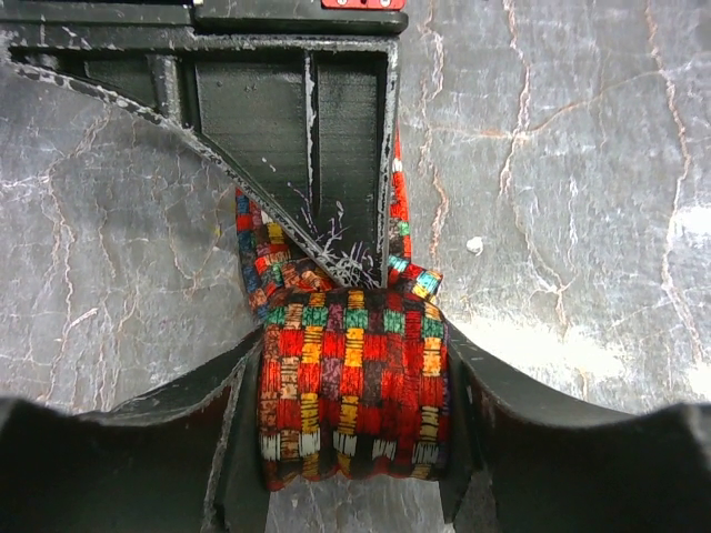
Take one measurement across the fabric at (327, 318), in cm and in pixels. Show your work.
True size ~ 4.7 cm
Edge pixels: (265, 325), (436, 307)
Apparent size = sqrt((436 - 265)**2 + (325 - 307)**2) = 172 px
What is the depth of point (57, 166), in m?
0.180
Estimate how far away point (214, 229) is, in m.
0.173
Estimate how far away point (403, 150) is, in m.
0.186
